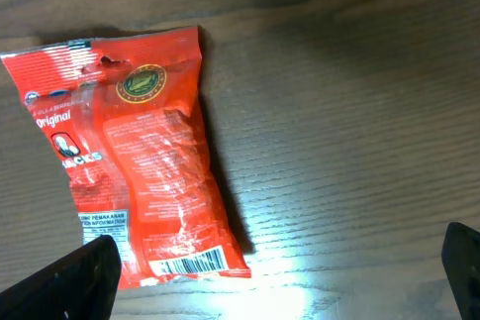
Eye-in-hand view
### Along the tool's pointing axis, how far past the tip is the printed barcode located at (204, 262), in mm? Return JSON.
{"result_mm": 72}

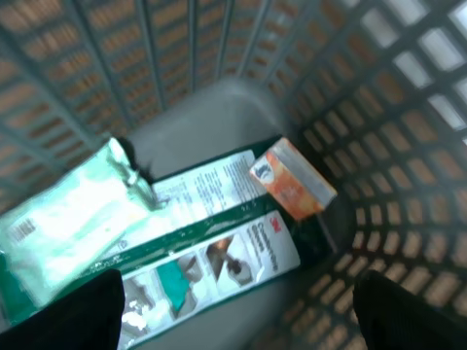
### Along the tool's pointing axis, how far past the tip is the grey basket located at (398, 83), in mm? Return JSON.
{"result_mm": 156}

